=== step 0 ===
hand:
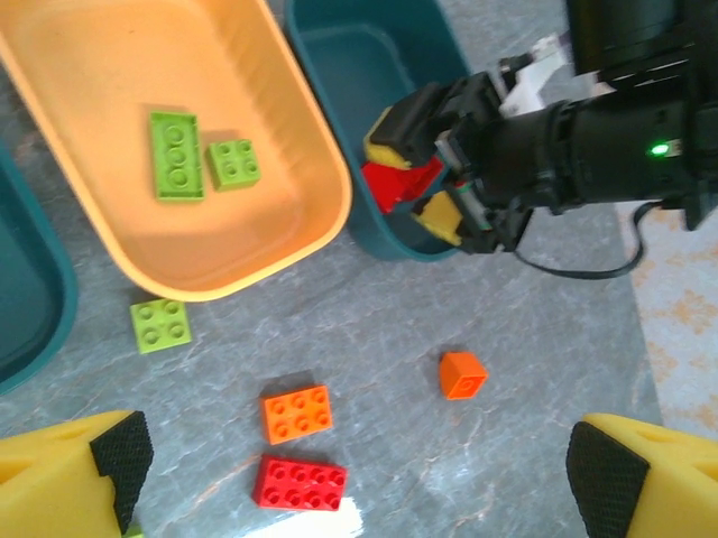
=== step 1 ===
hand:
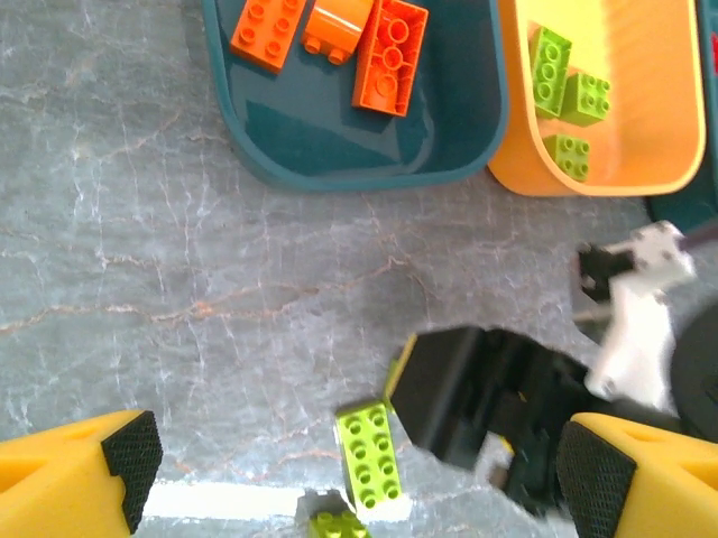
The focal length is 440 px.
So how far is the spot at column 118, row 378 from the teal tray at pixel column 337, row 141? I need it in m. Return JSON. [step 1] {"answer_m": 0.19}
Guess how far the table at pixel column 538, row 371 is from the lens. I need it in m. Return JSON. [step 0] {"answer_m": 0.48}
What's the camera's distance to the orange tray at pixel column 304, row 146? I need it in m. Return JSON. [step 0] {"answer_m": 0.33}
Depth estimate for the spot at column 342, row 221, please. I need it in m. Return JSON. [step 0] {"answer_m": 0.31}
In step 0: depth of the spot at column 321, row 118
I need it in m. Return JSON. {"answer_m": 0.31}
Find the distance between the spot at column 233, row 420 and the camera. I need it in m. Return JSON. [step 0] {"answer_m": 0.32}
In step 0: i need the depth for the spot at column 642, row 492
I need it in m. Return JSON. {"answer_m": 0.07}
